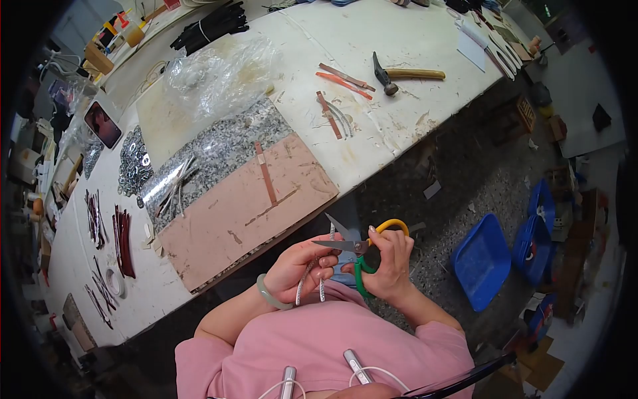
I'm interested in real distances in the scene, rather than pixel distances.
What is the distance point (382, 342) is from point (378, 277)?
109 mm

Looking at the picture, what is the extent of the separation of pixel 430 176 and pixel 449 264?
619 millimetres

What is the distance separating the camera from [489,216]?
1087mm

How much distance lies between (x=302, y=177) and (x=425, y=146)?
0.909 meters

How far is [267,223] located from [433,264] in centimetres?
119.8

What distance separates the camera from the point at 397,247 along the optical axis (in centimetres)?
29.9

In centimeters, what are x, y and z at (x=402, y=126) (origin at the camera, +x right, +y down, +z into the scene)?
(19.3, -17.0, 43.3)

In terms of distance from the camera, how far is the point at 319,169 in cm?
38.2

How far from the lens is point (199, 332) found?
265 millimetres

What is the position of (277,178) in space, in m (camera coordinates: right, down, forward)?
(-0.079, -0.038, 0.373)

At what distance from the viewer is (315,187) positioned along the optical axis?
37.8 centimetres

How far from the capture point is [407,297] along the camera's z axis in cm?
29.6

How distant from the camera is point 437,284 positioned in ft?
3.703

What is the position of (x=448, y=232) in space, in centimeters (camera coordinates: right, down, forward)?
(86.2, 22.6, 116.7)

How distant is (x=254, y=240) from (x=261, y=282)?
105 millimetres

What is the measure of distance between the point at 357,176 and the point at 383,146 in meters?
0.094

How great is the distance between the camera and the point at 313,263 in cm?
29.9

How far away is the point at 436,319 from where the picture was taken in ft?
0.957
